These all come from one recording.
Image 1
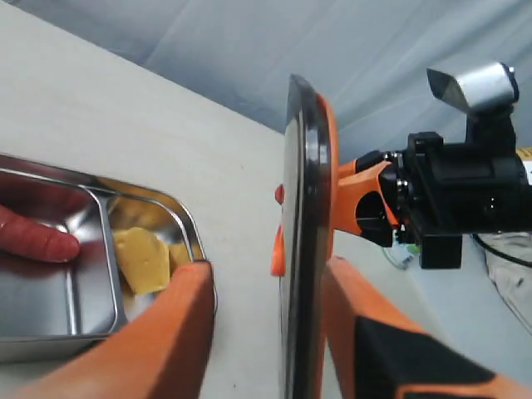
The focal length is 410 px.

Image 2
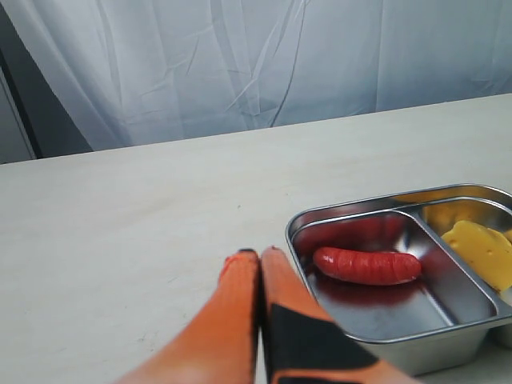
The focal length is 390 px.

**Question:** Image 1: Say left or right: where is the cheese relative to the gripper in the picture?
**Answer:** left

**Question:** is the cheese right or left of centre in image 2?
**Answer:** right

